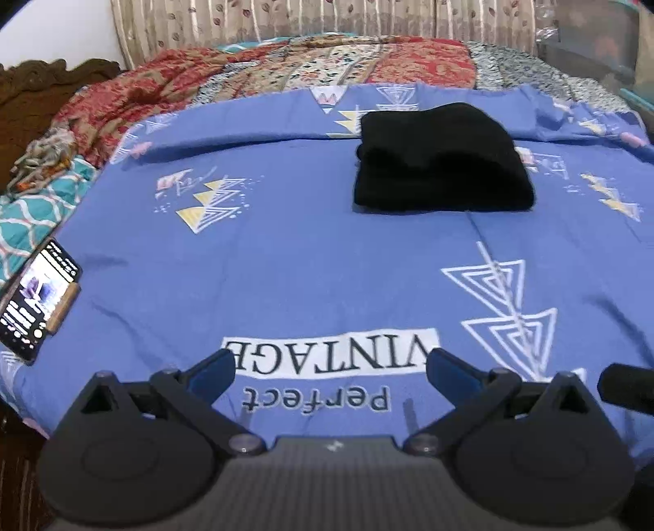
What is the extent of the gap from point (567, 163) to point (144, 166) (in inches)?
34.44

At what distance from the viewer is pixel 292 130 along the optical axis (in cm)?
51.8

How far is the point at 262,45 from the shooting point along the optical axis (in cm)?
97.1

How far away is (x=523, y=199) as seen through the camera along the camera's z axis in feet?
0.965

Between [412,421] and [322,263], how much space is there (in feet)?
0.539

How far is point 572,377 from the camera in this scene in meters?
0.075

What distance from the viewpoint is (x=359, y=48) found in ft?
2.202

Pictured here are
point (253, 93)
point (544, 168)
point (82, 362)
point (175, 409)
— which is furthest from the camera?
point (253, 93)

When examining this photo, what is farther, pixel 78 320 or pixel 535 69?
pixel 535 69

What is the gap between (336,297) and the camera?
25.5 centimetres

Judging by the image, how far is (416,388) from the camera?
190 mm

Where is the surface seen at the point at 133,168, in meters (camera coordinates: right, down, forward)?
(-0.478, -0.270, 0.574)

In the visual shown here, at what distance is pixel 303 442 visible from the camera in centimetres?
6.0

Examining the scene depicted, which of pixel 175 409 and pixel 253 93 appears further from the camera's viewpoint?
pixel 253 93

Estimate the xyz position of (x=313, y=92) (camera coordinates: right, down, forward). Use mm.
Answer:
(-44, -398, 552)

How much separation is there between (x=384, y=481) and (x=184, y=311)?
0.839ft

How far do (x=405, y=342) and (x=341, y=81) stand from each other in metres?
0.572

